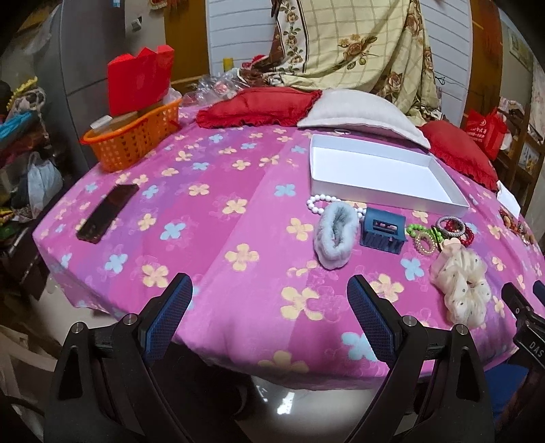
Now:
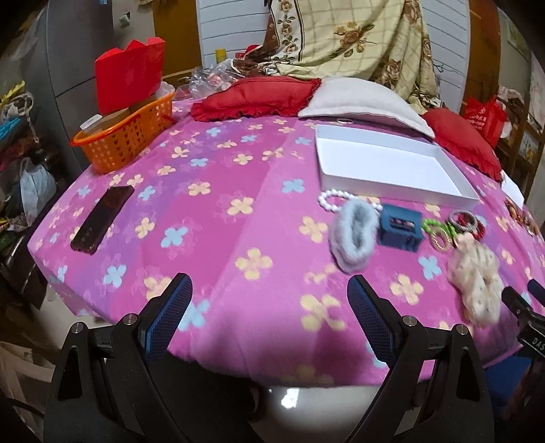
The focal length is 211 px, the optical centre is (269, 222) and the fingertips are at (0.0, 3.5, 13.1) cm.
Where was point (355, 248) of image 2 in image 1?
[334, 245]
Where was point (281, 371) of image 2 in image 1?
[260, 356]
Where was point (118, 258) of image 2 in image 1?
[120, 248]
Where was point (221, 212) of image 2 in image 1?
[217, 211]
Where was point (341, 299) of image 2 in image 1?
[320, 293]
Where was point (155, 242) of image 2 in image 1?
[155, 235]
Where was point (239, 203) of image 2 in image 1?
[234, 204]
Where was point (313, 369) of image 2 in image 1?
[289, 356]
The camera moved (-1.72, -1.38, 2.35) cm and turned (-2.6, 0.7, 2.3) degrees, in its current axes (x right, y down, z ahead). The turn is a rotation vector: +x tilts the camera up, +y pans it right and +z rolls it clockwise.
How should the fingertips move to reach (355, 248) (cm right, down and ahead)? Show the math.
Match in image 1: (334, 245)
Lens distortion: too large to triangulate
Depth ≈ 19.5 cm
Right of the camera ≈ 8.5 cm
Down from the camera ≈ 2.5 cm
From the fingertips = (right, down, depth) - fingertips = (8.5, 2.5, 19.5) - (0.0, 3.5, 13.1) = (8.5, -1.0, 6.4) cm
If I closed now, would that point be between the fingertips? no
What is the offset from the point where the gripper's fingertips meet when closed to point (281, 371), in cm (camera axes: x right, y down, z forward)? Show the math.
Match in image 1: (260, 356)
Lens distortion: too large to triangulate
Depth ≈ 15.0 cm
Right of the camera ≈ 1.1 cm
Down from the camera ≈ 13.0 cm
From the fingertips = (right, down, depth) - fingertips = (1.1, 13.0, 15.0) - (0.0, 3.5, 13.1) = (1.1, 9.5, 1.9) cm
If I closed now, would that point be between the fingertips? no
